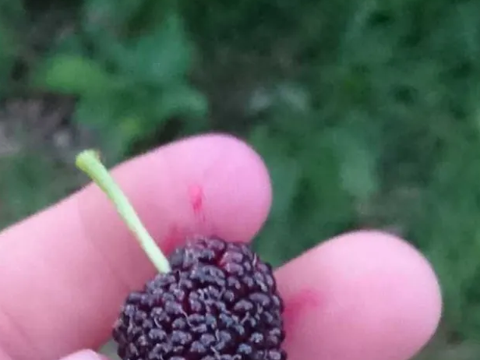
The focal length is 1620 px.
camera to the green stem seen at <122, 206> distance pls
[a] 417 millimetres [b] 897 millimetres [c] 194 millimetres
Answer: c
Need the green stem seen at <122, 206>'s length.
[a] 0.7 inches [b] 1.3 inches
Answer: a
